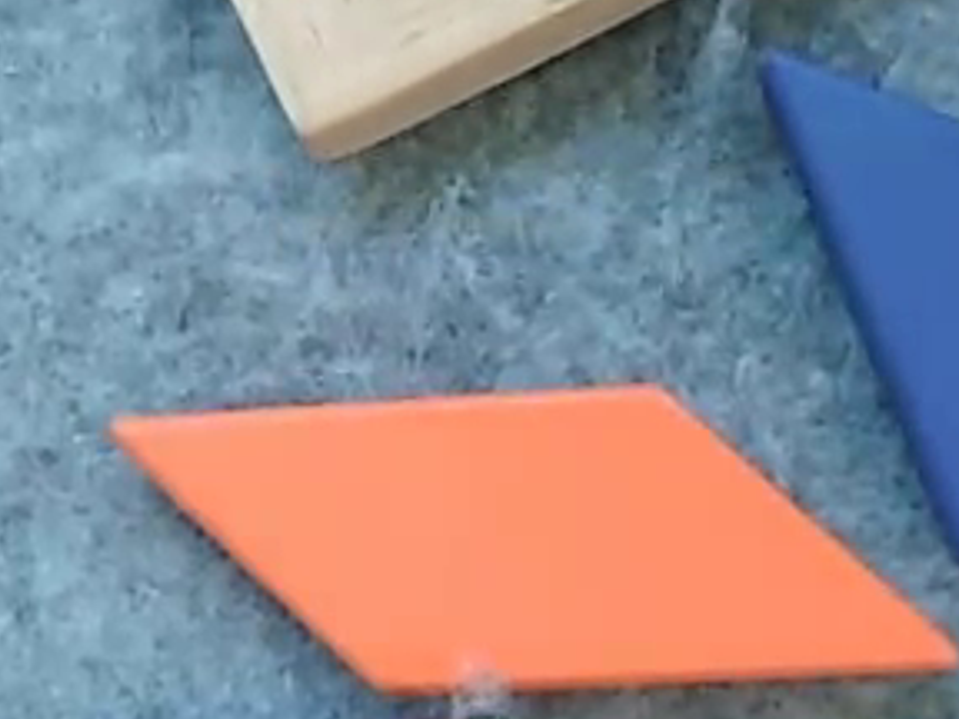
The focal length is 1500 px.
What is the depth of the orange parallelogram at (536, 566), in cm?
12.7
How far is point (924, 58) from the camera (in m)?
0.14
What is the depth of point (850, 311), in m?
0.13
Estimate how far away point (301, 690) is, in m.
0.14
